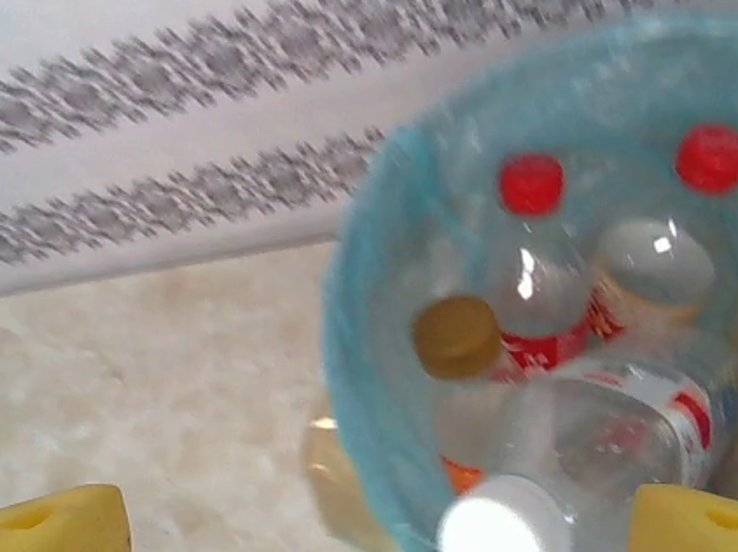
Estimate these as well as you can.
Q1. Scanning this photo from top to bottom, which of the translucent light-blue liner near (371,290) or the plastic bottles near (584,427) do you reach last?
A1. the plastic bottles

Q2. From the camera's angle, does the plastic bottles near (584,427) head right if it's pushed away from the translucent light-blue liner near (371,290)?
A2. yes

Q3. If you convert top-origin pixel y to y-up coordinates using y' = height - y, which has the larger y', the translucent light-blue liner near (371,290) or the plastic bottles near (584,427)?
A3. the translucent light-blue liner

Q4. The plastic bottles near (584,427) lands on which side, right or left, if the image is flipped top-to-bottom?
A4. right

